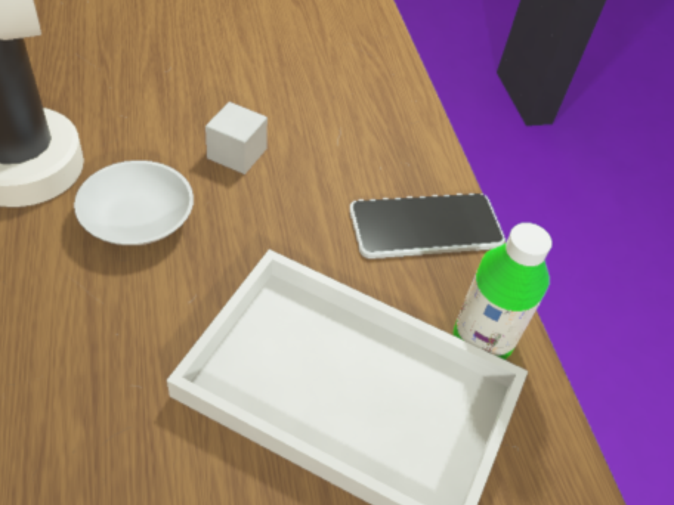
Depth-wise, pixel <28, 16> or the phone near <424, 225>: which comes first?
pixel <28, 16>

Next: the bowl near <133, 203> or the tray near <355, 393>, which is closer to the camera?
the tray

Given pixel <569, 340> and the bottle near <506, 291>, return the one farther from the camera.
pixel <569, 340>

From this vantage point, how far off is pixel <53, 99>?
29.7 inches

Please determine whether pixel <300, 223> is closer to the camera than pixel <324, 493>. (yes/no)
no

From this vantage point, how far off is pixel <438, 353>?
23.4 inches

